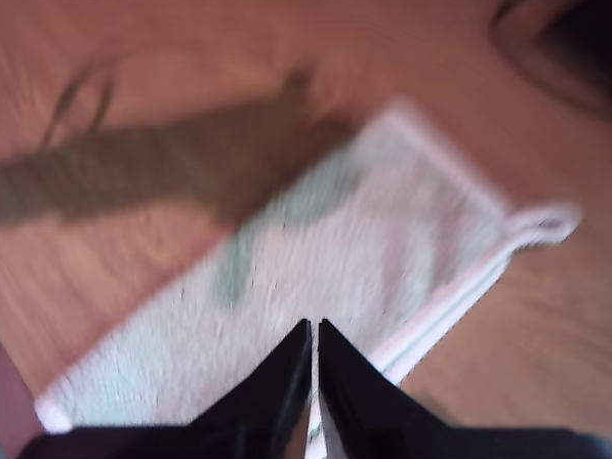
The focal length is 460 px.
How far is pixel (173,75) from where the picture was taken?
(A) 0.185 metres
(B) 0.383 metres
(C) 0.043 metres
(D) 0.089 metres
(B)
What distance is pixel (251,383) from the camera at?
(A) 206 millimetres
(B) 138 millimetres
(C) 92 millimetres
(C)
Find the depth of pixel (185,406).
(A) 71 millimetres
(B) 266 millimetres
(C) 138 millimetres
(B)
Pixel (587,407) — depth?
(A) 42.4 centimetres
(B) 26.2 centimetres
(B)
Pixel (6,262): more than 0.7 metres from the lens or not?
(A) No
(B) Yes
(A)
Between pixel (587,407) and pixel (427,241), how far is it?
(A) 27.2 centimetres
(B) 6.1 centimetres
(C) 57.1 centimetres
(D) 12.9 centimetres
(D)
